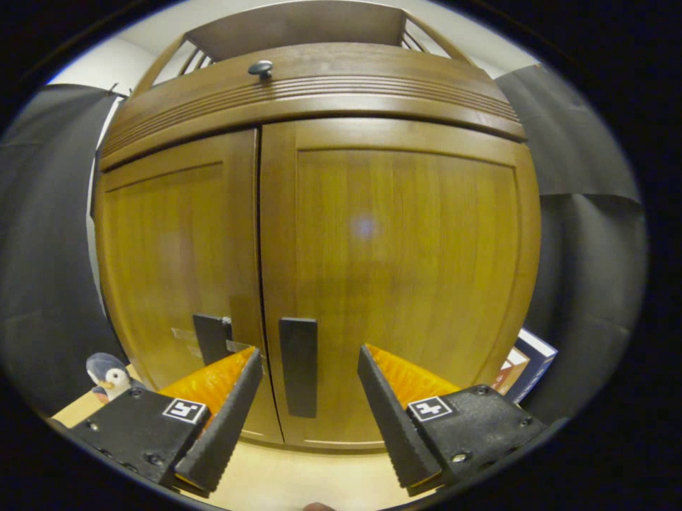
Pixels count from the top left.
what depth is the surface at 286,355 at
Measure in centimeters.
18.4 centimeters
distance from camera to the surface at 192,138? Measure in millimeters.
162 millimeters
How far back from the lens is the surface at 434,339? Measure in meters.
0.197 meters
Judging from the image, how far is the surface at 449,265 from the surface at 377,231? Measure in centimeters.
7.3 centimeters
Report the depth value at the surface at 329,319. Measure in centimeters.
19.2 centimeters
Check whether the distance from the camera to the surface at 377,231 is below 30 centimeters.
Yes
